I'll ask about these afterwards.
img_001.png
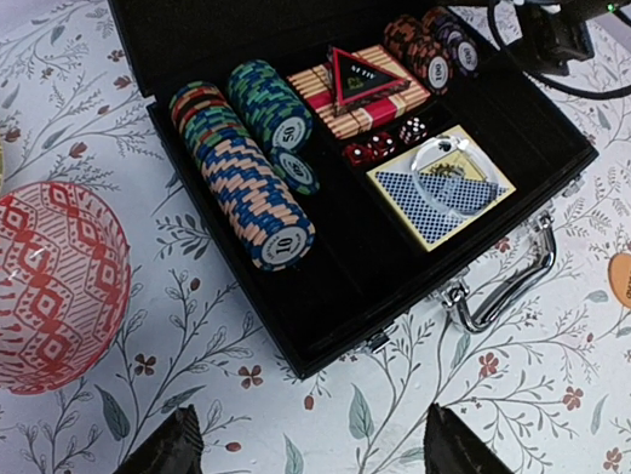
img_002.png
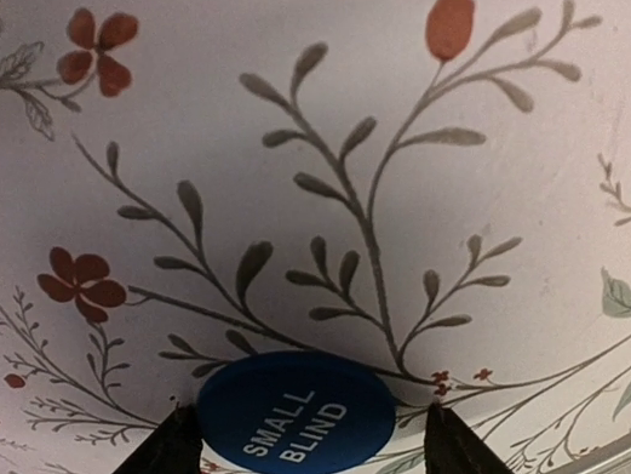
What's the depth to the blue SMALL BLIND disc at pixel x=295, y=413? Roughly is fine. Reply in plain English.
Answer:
Somewhere near 9 cm.
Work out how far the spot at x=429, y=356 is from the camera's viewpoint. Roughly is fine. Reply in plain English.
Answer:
I'd estimate 9 cm.
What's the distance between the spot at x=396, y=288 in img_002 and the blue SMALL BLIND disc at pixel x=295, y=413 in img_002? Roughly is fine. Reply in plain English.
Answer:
roughly 4 cm
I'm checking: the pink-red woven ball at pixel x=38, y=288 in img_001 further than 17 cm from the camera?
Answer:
yes
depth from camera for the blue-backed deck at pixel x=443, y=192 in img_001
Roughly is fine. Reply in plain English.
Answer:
25 cm or so.
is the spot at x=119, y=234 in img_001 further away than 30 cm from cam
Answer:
no
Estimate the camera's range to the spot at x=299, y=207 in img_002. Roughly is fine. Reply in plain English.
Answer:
Around 7 cm.
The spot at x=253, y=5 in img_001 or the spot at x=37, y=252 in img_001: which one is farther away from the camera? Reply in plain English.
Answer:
My answer is the spot at x=253, y=5 in img_001.
